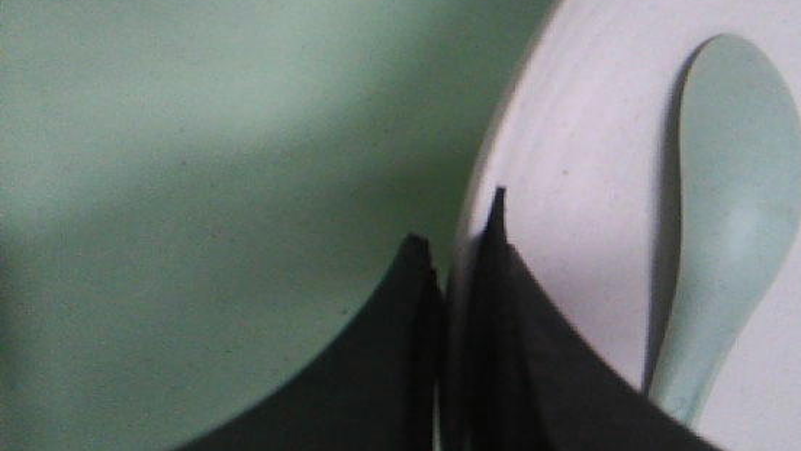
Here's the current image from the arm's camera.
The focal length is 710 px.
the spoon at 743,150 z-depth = 6.9in
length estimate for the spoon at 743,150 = 3.3in
